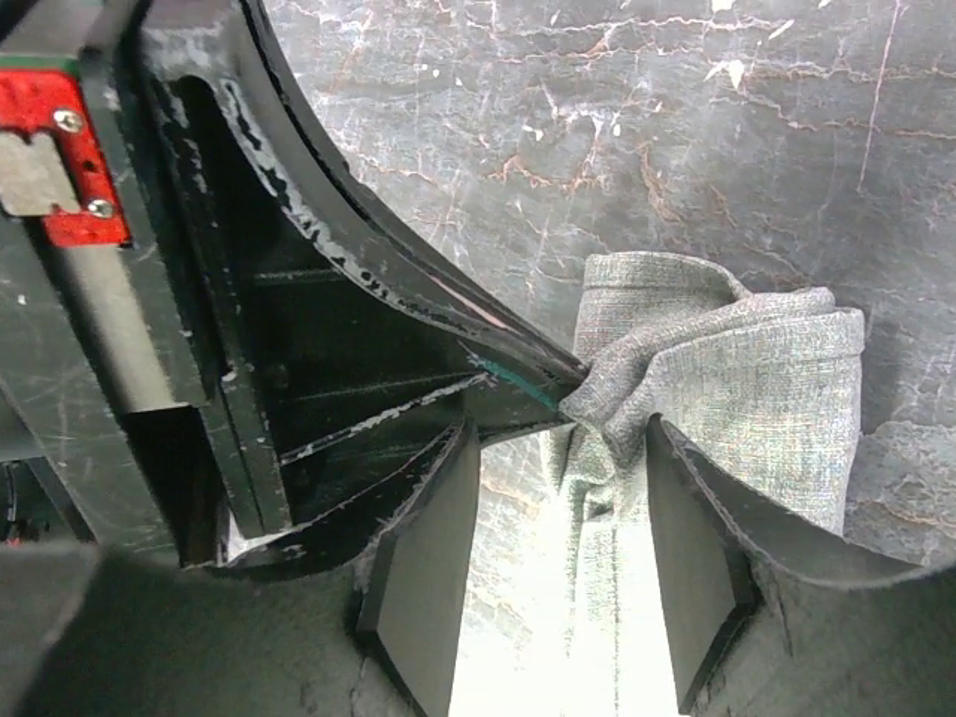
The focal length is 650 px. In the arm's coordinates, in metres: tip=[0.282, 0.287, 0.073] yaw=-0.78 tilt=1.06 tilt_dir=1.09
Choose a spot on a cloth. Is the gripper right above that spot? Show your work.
Cloth: at (723, 357)
Where the gripper would land: (584, 432)
Error right in the image ≈ 0.032 m
Error up in the image ≈ 0.018 m
Image right, in the arm's axes = (cos(yaw), sin(yaw)) = (cos(-0.78), sin(-0.78)) = (0.711, -0.703)
Image up, in the arm's axes = (-sin(yaw), cos(yaw)) = (0.703, 0.711)
Move = error right · image right + error up · image up = 0.032 · (0.711, -0.703) + 0.018 · (0.703, 0.711) = (0.035, -0.010) m
Target = tip + move = (0.282, 0.287) + (0.035, -0.010) = (0.317, 0.277) m
Length of the move = √(0.035² + (-0.010)²) = 0.036 m
Lined up (within 0.02 m)? 0.036 ≥ 0.02, so no
